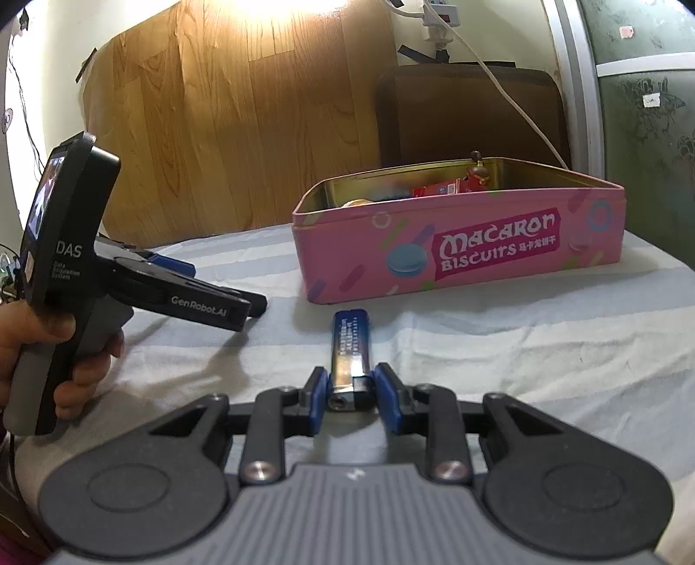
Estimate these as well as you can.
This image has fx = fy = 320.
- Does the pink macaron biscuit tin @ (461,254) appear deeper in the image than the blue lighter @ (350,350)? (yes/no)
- Yes
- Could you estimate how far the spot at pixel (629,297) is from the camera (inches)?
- 6.9 in
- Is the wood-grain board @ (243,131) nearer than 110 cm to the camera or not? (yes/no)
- Yes
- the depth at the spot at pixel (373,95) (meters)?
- 0.485 m
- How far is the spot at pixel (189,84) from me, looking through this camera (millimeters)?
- 469 mm
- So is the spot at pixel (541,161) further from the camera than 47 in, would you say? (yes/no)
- No
